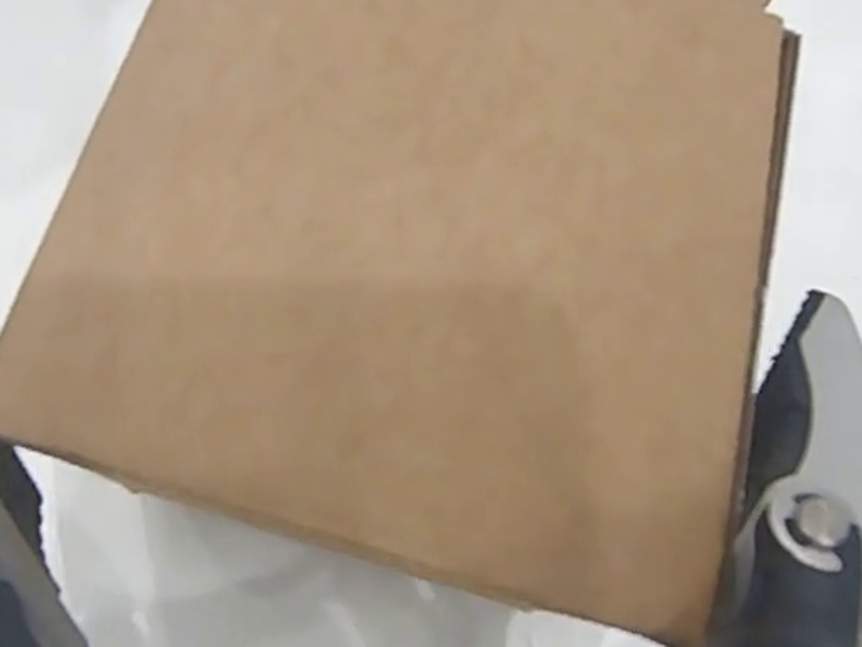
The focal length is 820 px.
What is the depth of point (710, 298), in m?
0.10
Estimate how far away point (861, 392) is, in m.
0.10
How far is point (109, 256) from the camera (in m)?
0.09
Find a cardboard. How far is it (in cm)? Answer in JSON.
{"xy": [407, 253], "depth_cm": 9.5}
